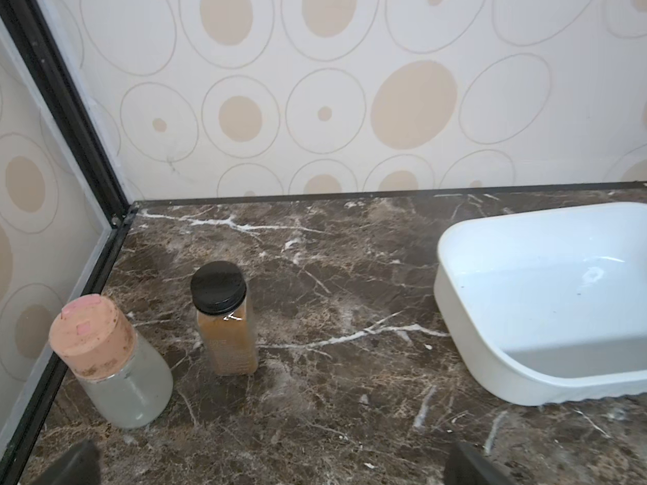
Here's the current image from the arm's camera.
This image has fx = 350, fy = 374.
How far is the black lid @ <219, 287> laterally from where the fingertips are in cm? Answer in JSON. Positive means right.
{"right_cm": -4.0}
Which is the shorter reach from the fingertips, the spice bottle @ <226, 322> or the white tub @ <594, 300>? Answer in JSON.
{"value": "spice bottle"}
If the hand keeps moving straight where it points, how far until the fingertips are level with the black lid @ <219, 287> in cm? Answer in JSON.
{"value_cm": 16.5}
